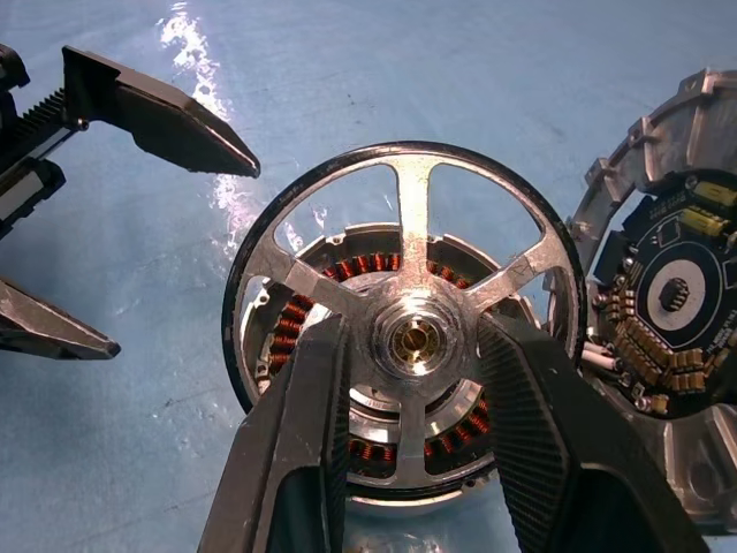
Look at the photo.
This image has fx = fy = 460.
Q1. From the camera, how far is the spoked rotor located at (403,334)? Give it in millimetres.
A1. 97 millimetres.

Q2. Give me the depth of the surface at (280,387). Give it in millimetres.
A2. 74 millimetres.

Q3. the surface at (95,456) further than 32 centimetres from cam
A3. Nope.

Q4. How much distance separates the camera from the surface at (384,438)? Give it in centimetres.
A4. 11.2 centimetres.

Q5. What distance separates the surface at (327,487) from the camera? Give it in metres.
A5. 0.061 metres.

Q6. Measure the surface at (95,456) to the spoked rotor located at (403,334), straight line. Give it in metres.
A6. 0.125 metres.

